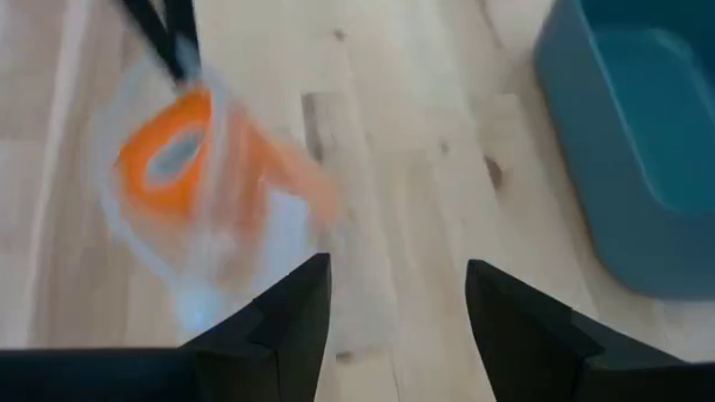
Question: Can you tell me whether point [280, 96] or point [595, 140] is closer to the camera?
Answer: Point [595, 140]

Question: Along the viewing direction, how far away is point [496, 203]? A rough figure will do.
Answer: 272 mm

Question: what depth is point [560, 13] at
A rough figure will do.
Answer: 283 mm

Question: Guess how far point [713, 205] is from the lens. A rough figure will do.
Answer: 280 mm

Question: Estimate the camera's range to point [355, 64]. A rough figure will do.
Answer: 311 mm

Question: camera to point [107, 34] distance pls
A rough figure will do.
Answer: 304 mm

